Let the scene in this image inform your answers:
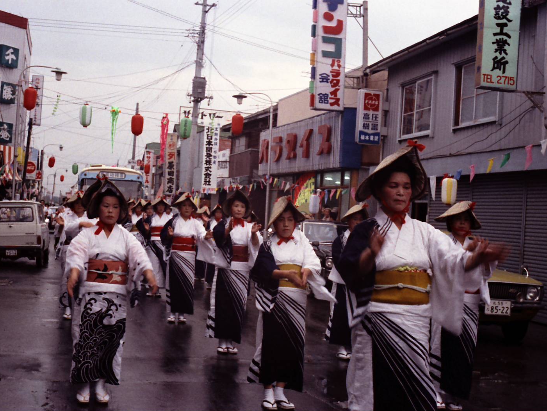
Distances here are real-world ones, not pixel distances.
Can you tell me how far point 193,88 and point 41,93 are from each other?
24.1 meters

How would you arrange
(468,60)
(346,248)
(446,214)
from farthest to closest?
(468,60) > (446,214) > (346,248)

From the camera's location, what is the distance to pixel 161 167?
75.3 metres

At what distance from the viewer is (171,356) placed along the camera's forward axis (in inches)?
304

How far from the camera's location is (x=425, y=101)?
18084 mm

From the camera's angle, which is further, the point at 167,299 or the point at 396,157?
the point at 167,299

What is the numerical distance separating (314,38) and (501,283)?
12464 mm

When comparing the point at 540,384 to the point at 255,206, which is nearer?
the point at 540,384

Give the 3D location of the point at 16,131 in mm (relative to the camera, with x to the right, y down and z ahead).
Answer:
(-13121, -3755, 33622)

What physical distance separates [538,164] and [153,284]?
31.4 feet

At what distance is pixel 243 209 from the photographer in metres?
8.49

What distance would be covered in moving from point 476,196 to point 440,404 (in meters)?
9.88

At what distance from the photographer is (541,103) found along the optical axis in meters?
12.9

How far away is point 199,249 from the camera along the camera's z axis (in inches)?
374

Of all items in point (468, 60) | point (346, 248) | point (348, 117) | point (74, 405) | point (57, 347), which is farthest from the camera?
point (348, 117)

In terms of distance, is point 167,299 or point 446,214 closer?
point 446,214

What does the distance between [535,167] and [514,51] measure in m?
2.27

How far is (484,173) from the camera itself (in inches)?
576

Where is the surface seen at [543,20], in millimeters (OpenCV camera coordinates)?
(5355, -3668, 13082)

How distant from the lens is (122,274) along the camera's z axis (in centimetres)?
580

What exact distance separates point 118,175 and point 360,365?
2328 centimetres

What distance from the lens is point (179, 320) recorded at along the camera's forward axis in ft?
33.8

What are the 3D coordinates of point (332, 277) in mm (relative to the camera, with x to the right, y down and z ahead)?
(677, 815, 7519)
